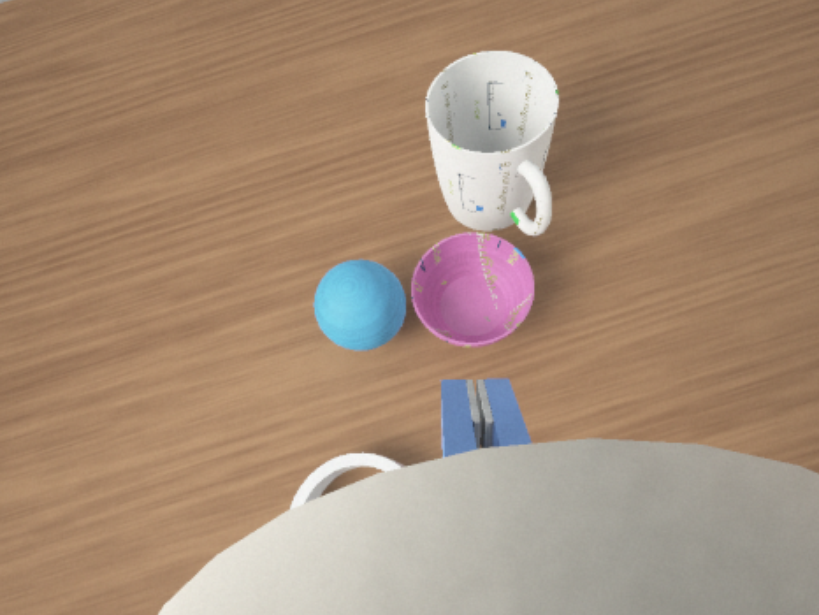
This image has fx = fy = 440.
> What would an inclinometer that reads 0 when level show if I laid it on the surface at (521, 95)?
89°.
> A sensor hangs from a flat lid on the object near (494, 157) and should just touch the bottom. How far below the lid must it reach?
3.5 inches.
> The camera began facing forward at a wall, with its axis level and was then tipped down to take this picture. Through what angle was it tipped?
67°.
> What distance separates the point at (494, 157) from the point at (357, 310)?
4.9 inches.
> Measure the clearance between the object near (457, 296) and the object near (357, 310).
0.2 inches.
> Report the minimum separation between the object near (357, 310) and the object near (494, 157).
2.8 inches.
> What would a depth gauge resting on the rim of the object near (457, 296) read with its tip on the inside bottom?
1.3 inches.
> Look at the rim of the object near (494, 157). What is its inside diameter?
3.1 inches.
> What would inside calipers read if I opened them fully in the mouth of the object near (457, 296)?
3.2 inches.
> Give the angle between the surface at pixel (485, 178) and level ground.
89°.
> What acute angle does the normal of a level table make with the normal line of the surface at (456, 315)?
1°.
